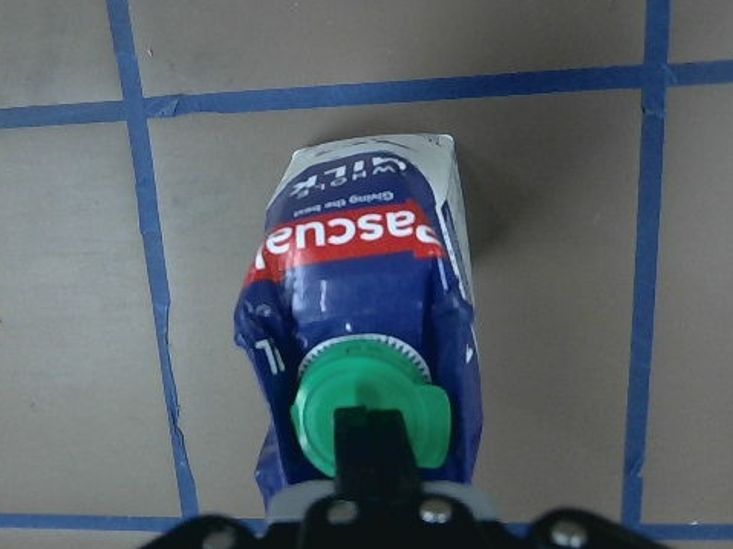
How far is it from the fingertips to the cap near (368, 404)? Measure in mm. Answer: 16 mm.
